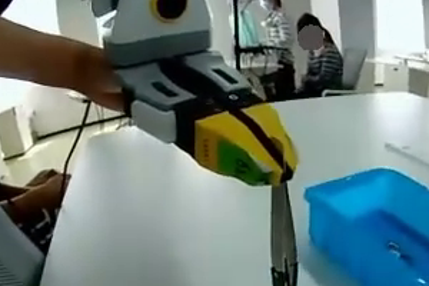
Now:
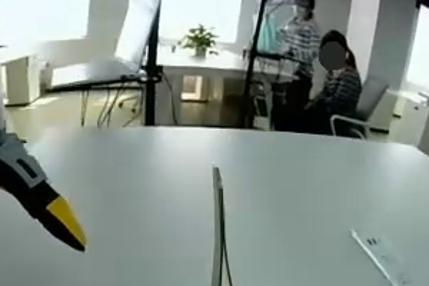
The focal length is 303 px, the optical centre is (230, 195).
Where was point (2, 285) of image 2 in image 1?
[125, 233]
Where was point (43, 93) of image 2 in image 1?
[36, 141]
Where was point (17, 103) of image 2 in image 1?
[14, 154]
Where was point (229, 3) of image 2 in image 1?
hidden
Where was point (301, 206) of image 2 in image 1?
[342, 138]
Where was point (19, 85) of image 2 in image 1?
[11, 136]
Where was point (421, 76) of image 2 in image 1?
[391, 41]
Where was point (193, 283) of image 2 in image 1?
[296, 189]
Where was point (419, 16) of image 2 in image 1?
out of view
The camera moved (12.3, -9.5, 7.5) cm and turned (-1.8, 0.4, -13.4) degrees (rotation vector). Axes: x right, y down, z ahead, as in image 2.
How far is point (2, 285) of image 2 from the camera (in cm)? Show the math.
Same point in image 1: (125, 233)
Lens distortion: too large to triangulate
Depth ≈ 25.0 cm
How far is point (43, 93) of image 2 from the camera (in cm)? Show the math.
Same point in image 1: (36, 141)
Lens distortion: too large to triangulate
Depth ≈ 379.4 cm
